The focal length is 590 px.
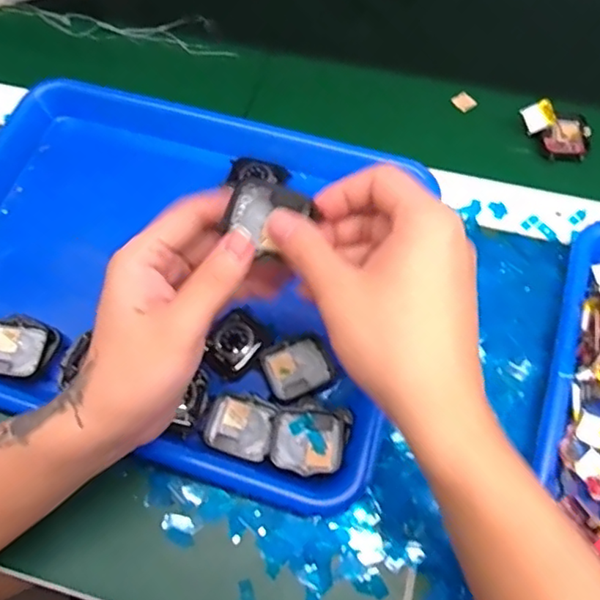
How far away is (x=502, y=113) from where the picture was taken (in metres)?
0.48

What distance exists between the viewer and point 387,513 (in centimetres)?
35.3

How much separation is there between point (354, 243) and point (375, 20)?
2.780 feet

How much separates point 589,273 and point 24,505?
36.3cm

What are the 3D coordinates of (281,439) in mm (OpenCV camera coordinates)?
(-11, 84, 357)

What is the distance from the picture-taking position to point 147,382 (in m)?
0.27

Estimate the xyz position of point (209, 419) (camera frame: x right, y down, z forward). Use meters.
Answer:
(-0.056, 0.074, 0.368)

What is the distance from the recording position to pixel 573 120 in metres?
0.47

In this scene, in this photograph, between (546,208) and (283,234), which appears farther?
(546,208)

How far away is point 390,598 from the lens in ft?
1.11

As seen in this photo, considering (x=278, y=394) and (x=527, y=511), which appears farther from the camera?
(x=278, y=394)

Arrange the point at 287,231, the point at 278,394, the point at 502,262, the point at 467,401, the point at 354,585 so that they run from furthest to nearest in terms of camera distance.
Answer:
the point at 502,262
the point at 278,394
the point at 354,585
the point at 287,231
the point at 467,401

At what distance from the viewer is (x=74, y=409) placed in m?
0.28

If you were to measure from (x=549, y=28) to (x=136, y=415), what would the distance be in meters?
0.84

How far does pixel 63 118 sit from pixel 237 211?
26.0cm

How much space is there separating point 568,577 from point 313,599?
15.0cm

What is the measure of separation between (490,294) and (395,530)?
170 millimetres

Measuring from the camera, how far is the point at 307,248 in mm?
279

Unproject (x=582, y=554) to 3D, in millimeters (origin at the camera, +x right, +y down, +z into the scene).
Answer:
(114, 103, 244)

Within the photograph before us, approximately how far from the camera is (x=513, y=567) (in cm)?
24.8

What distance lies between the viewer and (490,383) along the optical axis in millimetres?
390

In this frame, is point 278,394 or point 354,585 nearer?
point 354,585

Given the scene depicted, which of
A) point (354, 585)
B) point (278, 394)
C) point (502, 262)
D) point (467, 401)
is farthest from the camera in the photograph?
point (502, 262)
